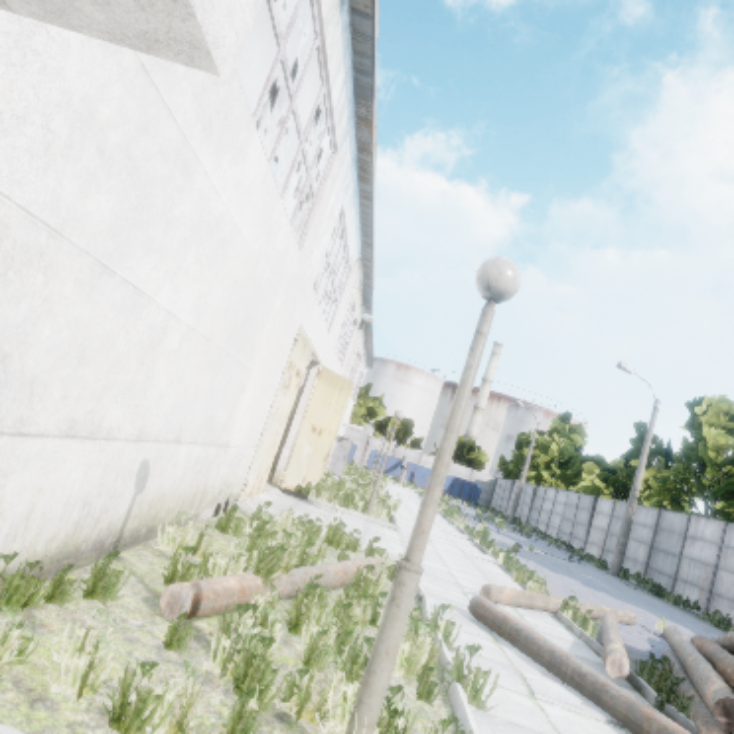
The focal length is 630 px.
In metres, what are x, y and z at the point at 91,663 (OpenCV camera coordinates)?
(-1.64, 1.76, 3.84)

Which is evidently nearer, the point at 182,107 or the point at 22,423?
the point at 22,423

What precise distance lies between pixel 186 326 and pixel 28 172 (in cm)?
338

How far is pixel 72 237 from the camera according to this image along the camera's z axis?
4.20 meters

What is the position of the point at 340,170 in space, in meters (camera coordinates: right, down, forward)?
(-0.53, -3.97, 12.56)

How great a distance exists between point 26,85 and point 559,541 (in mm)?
41031

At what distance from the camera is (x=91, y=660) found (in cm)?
393

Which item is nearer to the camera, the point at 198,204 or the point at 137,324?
the point at 137,324

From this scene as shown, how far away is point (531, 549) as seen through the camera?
93.9ft

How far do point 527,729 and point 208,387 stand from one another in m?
5.37

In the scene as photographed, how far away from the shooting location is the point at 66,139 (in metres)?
3.79

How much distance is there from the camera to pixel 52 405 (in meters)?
4.68

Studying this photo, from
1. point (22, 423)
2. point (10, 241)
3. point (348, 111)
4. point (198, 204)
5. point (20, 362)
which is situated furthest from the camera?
point (348, 111)

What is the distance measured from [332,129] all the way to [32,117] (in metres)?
8.06

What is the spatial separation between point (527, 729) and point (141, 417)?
4.73 meters

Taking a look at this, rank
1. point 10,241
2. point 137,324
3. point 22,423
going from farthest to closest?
point 137,324 → point 22,423 → point 10,241

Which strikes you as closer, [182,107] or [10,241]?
[10,241]

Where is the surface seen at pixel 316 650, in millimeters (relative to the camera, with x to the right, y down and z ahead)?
(-436, 2448, 5579)

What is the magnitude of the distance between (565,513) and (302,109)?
38385 millimetres

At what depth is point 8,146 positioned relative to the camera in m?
3.35

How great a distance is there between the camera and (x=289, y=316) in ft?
40.2

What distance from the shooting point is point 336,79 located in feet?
32.2

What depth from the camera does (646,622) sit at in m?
16.7
